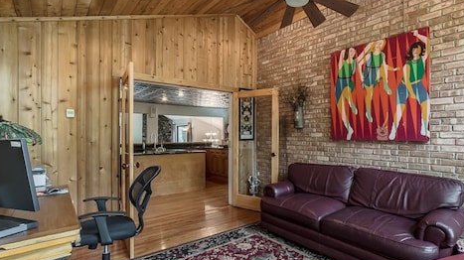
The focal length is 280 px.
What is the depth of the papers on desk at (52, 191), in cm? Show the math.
Opposite edges: (36, 192), (68, 189)
Real size ≈ 29.0 cm
Apparent size = √((68 − 36)² + (192 − 189)²) = 32 px
Distance from the camera = focal length × real size ÷ apparent size = 280 × 29.0 ÷ 32 = 253.8 cm
